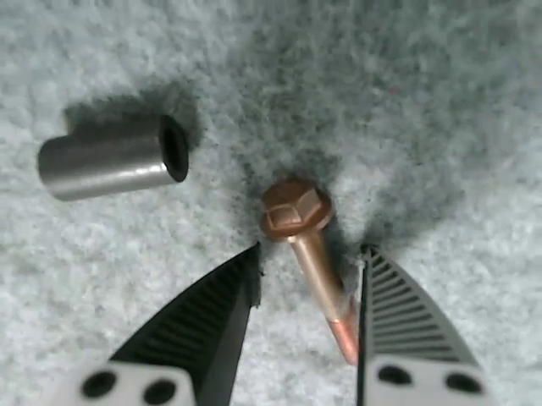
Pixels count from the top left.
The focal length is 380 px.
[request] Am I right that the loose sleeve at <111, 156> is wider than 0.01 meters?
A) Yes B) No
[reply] A) Yes
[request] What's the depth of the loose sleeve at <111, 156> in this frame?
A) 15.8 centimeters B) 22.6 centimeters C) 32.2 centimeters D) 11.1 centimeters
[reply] D) 11.1 centimeters
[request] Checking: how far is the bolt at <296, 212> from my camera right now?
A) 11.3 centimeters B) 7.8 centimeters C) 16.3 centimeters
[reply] A) 11.3 centimeters
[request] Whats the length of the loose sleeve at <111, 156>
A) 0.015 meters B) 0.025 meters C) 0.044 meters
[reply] C) 0.044 meters
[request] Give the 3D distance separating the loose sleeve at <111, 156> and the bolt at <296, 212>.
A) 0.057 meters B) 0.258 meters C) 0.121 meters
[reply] A) 0.057 meters
